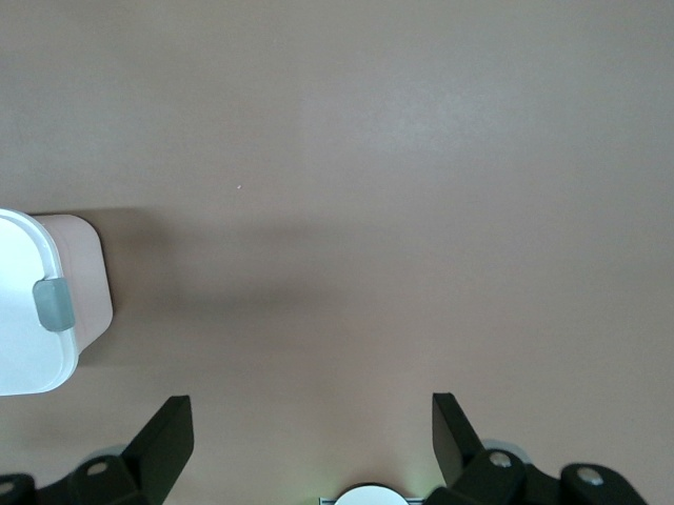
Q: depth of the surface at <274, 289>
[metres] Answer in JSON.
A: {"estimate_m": 0.63}
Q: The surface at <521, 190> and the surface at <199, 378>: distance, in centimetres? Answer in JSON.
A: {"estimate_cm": 58}
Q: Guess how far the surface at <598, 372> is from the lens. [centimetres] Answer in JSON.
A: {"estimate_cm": 65}
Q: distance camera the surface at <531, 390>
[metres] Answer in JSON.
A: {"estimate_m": 0.66}
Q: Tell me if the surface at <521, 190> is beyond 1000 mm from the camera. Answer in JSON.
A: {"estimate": false}
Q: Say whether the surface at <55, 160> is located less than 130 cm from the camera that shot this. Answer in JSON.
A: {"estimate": true}
